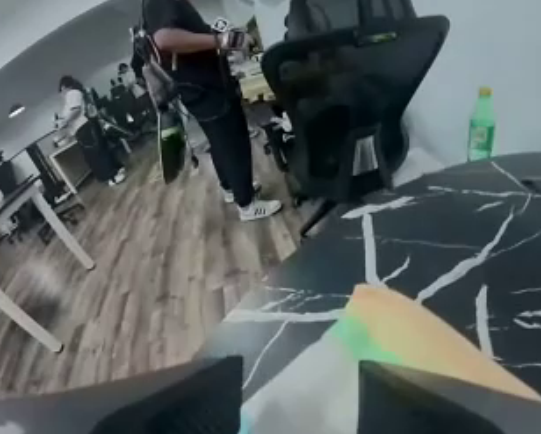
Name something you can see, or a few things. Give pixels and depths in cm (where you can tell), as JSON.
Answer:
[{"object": "green bottle", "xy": [482, 125], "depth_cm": 47.4}, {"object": "black office chair", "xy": [350, 72], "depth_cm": 62.9}, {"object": "person", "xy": [194, 20]}]

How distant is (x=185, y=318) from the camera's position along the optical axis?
3.849 ft

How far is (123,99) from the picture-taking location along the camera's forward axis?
151.96 inches

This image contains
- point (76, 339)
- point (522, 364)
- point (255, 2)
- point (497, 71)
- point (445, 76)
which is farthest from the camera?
point (255, 2)

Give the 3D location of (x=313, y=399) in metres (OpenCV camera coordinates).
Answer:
(0.023, 0.106, 0.133)

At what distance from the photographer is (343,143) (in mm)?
866

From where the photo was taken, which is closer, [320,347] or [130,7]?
[320,347]

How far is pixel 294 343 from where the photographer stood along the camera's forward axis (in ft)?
0.55

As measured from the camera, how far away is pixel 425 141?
1097 millimetres

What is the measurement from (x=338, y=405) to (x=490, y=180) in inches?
10.74

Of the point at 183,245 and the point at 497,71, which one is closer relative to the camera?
the point at 497,71

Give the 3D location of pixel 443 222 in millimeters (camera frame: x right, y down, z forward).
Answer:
(155, 3, 209)

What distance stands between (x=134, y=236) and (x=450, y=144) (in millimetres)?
2165

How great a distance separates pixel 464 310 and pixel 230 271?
126.1cm

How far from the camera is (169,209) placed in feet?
7.12

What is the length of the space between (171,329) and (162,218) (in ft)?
3.75

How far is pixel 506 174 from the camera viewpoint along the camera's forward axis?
0.750ft

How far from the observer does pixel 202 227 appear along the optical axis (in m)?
1.78
